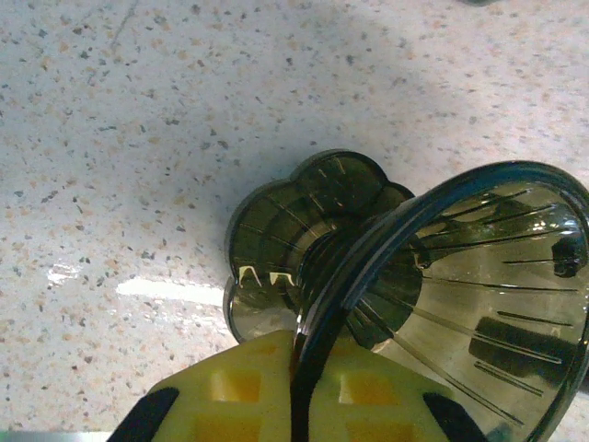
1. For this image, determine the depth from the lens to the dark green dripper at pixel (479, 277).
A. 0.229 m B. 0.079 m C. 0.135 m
C. 0.135 m
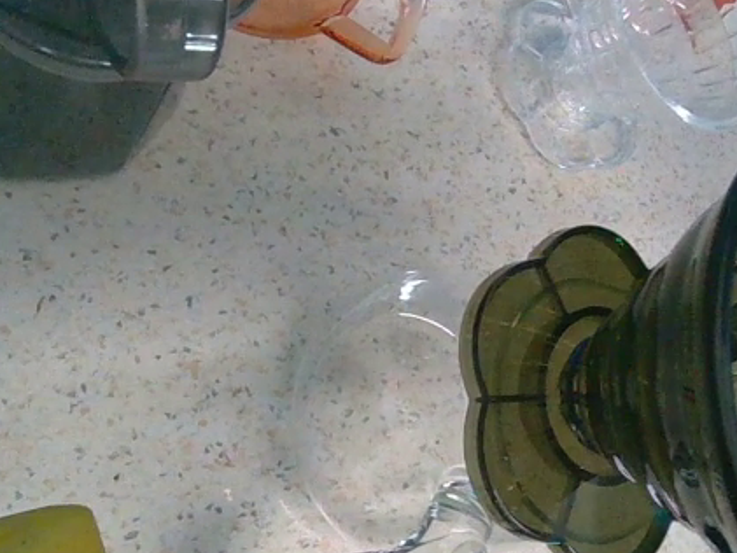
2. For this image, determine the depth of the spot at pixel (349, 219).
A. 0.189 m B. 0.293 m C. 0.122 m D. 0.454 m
B. 0.293 m
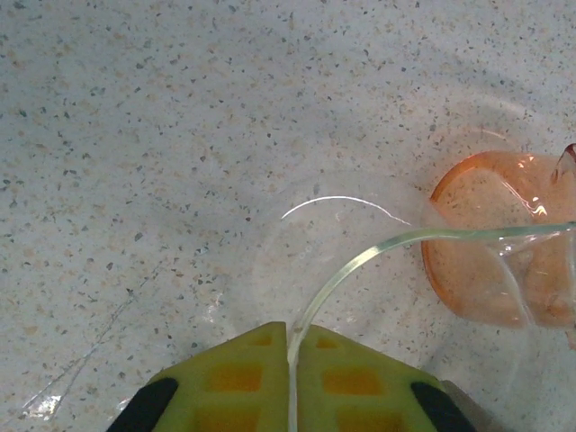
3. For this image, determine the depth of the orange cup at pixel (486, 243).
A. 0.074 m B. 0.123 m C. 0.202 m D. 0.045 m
C. 0.202 m
